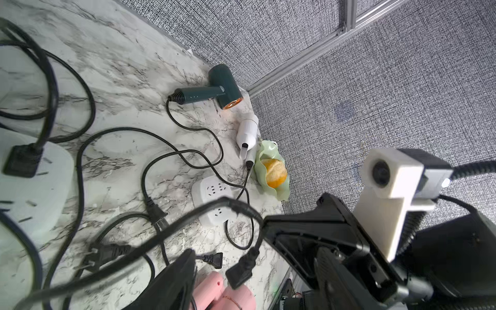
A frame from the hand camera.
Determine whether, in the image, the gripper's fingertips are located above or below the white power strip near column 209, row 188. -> below
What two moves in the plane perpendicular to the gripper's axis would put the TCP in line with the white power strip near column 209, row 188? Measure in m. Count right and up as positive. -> [-0.091, -0.128]
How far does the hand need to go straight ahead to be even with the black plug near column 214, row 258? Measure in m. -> 0.155
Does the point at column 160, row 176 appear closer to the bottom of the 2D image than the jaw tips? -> no
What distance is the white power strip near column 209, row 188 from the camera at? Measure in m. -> 0.360
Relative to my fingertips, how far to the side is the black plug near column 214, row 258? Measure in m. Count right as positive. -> -0.076
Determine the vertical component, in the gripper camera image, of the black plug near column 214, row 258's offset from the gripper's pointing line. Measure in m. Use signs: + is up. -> -0.228
